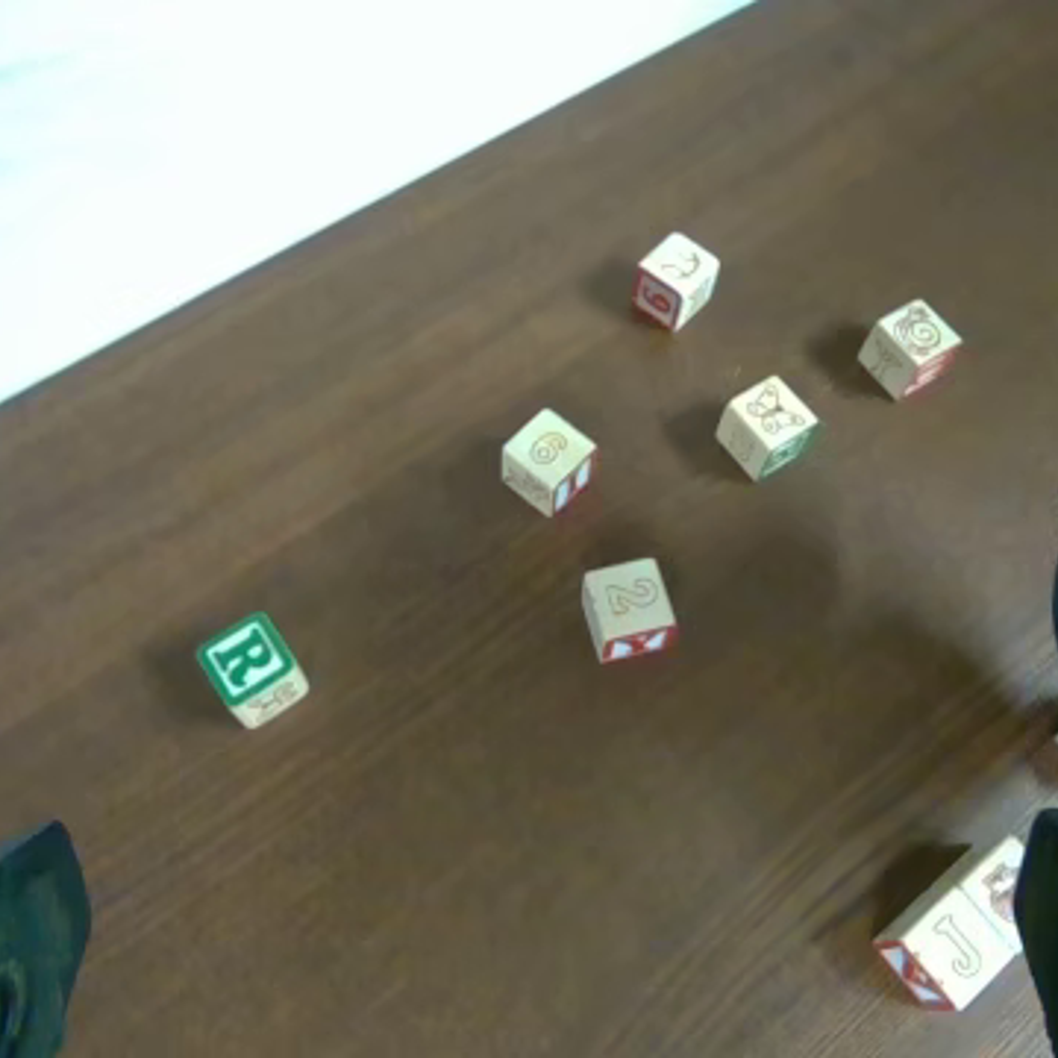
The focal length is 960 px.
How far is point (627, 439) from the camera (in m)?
0.46
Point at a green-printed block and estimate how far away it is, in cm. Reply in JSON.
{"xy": [251, 671], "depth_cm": 37.0}
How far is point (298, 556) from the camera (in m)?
0.43
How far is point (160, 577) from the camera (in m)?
0.42
